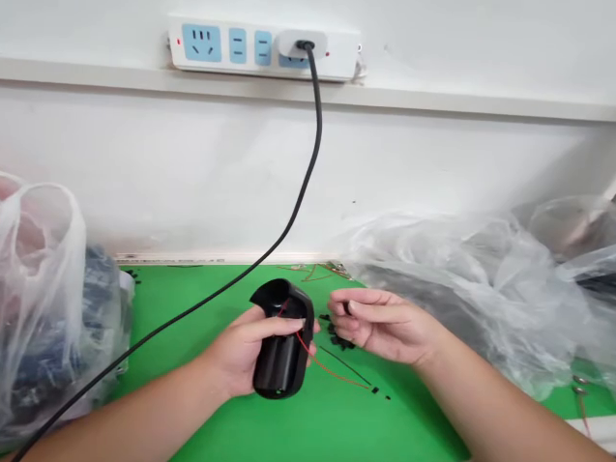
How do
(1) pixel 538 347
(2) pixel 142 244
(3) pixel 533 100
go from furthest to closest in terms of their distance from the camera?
(2) pixel 142 244 → (3) pixel 533 100 → (1) pixel 538 347

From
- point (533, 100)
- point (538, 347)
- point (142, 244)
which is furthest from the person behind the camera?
point (142, 244)

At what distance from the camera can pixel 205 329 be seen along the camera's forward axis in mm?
382

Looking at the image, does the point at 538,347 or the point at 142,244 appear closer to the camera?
the point at 538,347

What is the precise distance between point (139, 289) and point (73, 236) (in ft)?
0.842

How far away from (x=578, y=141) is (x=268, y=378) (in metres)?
0.596

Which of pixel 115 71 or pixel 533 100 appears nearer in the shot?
pixel 115 71

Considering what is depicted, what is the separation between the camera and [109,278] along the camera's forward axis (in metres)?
0.364

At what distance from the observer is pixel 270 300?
319mm

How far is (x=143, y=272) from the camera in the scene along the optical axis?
0.483m

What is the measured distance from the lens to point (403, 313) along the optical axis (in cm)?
29.3

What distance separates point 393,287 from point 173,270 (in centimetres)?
36.4

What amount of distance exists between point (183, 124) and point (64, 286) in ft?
0.917

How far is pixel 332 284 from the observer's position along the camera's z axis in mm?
493

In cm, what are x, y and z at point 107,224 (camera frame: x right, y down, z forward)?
(-31.2, -1.2, 46.6)

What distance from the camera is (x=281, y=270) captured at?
528 millimetres

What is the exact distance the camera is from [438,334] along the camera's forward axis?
0.986 feet

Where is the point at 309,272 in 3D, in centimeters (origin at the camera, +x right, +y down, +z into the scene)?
(0.1, 9.7, 52.2)

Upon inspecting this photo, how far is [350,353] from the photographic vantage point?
359 millimetres

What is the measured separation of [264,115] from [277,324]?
1.056ft

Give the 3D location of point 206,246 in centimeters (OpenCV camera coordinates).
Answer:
(-17.1, 3.6, 50.5)

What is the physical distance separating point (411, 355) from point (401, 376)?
6.9cm
